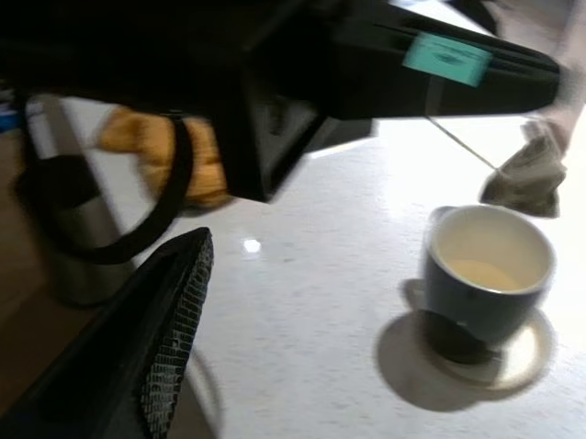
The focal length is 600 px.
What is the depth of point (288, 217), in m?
0.565
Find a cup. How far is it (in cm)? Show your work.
Location: (489, 252)
Opposite edges: (487, 359), (490, 206)
Apparent span = √((490 − 487)² + (359 − 206)²) = 153 px
True span ≈ 11.3 cm
Distance from the camera = focal length × true span ÷ apparent span = 600 × 11.3 ÷ 153 = 44.3 cm
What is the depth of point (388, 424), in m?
0.419
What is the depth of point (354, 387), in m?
0.439
